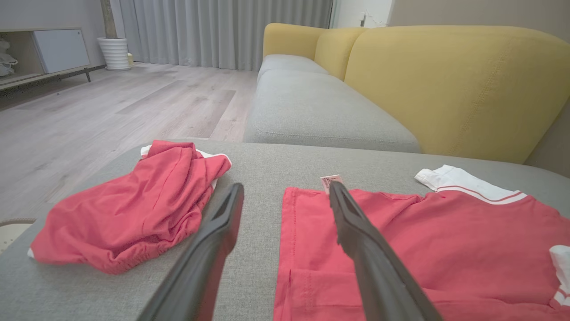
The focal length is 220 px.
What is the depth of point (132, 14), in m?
3.049
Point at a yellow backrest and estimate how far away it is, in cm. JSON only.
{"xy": [445, 80], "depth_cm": 66.1}
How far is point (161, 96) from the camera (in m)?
1.938
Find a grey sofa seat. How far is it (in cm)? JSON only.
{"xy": [311, 111], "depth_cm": 72.6}
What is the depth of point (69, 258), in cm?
18.4
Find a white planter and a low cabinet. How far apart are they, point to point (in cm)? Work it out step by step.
White planter: at (115, 53), depth: about 261.7 cm
Low cabinet: at (58, 49), depth: about 172.8 cm
Difference in the image plane: about 46.9 cm
Depth difference = 261.7 - 172.8 = 88.9 cm
Distance = sqrt(difference in the image plane^2 + depth difference^2) = sqrt(46.9^2 + 88.9^2) = 100.5 cm
